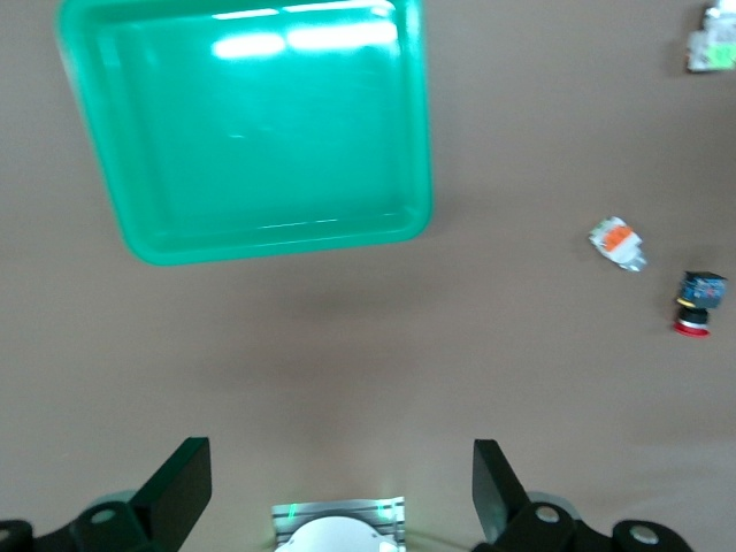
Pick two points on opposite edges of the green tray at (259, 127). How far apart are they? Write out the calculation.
True size ≈ 33.6 cm
Edge pixels: (90, 133), (427, 119)
Apparent size = √((427 − 90)² + (133 − 119)²) = 337 px
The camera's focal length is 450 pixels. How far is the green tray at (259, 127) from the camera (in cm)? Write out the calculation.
Depth = focal length × true size / apparent size = 450 × 33.6 / 337 = 44.9 cm
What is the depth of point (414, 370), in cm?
57.9
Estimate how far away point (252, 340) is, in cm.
55.5
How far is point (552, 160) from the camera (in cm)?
48.8
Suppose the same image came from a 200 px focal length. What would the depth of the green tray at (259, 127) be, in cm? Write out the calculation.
Depth = focal length × true size / apparent size = 200 × 33.6 / 337 = 19.9 cm
